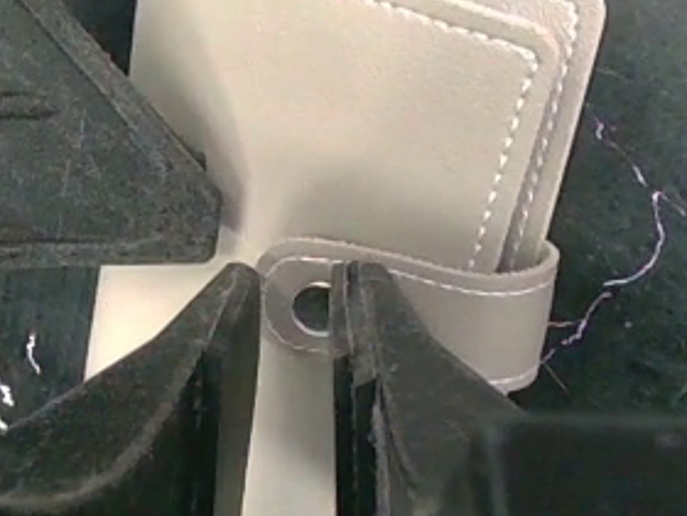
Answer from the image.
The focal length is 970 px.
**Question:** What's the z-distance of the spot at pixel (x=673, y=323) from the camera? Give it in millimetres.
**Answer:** Estimated at 159 millimetres.

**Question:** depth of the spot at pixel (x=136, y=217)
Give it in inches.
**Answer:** 6 inches, roughly.

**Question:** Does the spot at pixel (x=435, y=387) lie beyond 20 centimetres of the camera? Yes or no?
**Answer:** no

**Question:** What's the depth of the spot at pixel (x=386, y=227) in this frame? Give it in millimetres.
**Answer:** Maybe 151 millimetres.

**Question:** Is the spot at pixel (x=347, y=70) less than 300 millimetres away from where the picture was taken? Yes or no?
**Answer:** yes

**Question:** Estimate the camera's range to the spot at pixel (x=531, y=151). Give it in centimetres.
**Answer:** Estimated at 14 centimetres.

